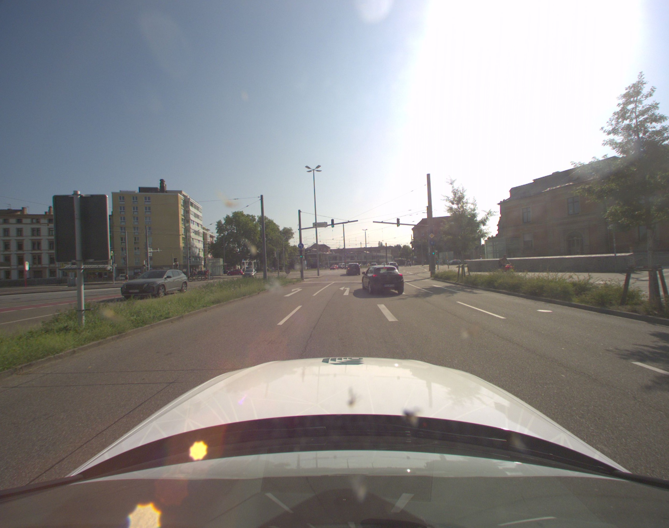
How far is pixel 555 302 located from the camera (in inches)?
346

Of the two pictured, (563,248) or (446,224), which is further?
(563,248)

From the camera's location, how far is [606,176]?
7.06 m

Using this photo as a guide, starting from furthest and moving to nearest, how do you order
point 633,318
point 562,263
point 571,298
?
point 562,263, point 571,298, point 633,318

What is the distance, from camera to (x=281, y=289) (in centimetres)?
1595

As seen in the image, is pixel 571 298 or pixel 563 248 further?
pixel 563 248

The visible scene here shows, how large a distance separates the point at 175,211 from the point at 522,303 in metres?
80.3

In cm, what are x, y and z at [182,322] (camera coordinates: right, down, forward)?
(-432, 163, 692)

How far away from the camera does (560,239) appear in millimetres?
35740

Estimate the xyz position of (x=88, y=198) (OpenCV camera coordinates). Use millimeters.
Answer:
(-6141, -1540, 6123)

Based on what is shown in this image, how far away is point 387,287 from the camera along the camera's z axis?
38.4 ft

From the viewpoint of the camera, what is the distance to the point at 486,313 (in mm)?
7261

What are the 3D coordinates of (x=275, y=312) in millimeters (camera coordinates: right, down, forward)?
(-2094, 1603, 8208)

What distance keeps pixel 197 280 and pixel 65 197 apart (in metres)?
32.7

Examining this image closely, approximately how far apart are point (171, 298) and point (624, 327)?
48.0 ft

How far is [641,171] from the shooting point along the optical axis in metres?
6.40

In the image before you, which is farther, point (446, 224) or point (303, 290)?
point (446, 224)

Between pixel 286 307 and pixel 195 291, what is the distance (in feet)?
22.7

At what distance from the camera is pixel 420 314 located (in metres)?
7.48

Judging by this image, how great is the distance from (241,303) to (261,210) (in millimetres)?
11712

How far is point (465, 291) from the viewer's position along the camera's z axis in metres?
12.9

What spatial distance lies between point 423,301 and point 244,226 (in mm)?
73542

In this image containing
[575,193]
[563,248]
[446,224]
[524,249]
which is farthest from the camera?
[524,249]
